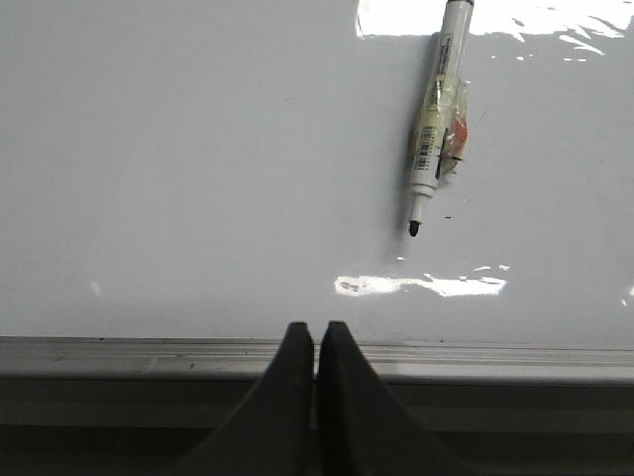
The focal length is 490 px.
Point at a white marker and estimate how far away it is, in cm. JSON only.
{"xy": [437, 113], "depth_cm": 25.3}
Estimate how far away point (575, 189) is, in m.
0.276
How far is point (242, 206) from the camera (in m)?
0.265
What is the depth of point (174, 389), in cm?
23.9
